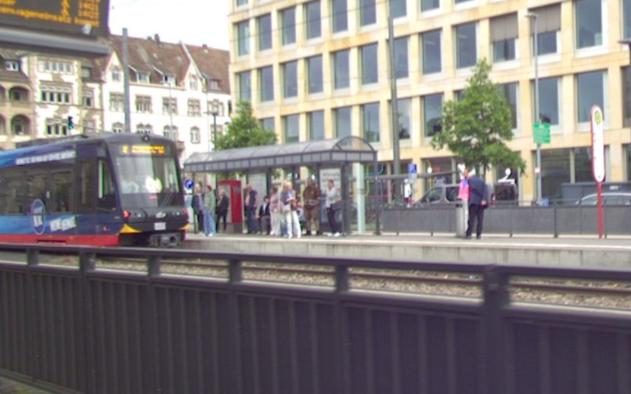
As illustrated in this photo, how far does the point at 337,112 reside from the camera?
5369 cm

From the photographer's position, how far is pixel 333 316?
7.26 m

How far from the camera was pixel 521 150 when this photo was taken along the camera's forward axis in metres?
41.1

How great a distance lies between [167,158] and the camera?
78.6 ft

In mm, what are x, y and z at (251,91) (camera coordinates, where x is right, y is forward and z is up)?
(-4579, 59964, 7672)

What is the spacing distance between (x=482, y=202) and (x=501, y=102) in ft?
57.4

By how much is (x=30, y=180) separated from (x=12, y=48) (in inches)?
914

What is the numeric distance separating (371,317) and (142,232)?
50.7ft

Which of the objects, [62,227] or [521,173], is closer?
[62,227]

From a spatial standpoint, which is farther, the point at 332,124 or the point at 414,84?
the point at 332,124

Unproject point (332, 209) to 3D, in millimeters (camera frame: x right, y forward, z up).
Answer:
(565, 24194, -371)

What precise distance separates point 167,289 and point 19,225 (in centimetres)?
1742

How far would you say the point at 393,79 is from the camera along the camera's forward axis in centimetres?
4173

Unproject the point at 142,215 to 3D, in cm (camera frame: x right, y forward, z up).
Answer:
(-446, 2169, -49)

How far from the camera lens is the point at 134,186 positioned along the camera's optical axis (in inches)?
886

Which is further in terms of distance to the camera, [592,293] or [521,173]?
[521,173]

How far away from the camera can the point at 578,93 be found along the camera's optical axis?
38950mm

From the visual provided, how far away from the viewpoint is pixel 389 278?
14.4m

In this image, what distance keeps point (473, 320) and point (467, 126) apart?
28.5 m

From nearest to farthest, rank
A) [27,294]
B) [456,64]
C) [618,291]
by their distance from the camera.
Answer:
[27,294] < [618,291] < [456,64]

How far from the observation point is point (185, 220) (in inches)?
884

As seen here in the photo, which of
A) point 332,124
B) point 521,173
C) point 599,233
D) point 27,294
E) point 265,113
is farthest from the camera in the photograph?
point 265,113

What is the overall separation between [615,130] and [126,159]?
2393 centimetres
